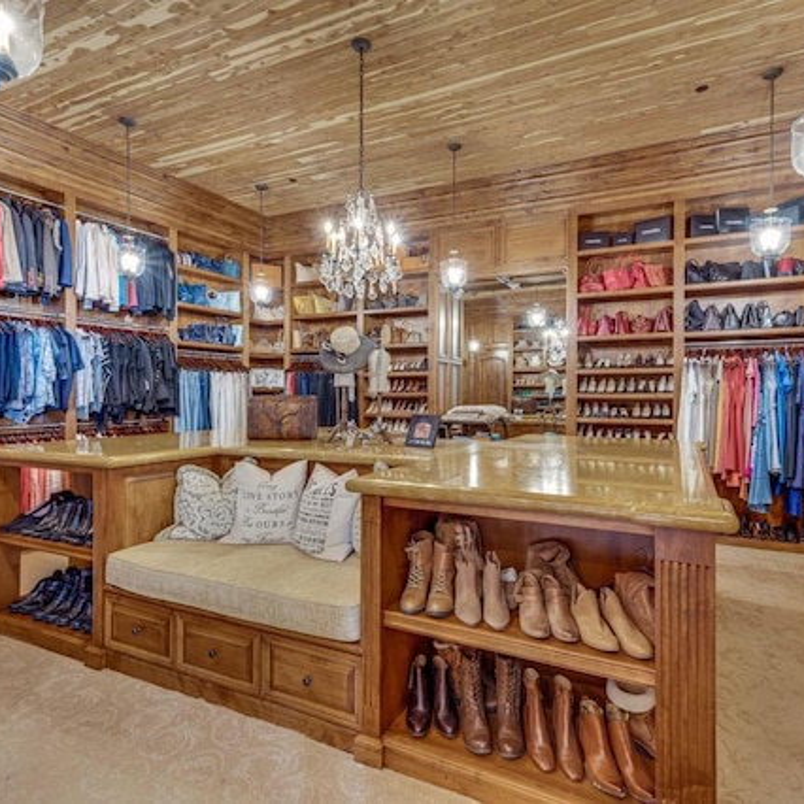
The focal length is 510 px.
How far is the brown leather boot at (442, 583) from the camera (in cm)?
157.7
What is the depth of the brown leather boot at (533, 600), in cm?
146.7
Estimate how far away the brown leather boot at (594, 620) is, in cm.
137.3
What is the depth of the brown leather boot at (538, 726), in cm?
147.8
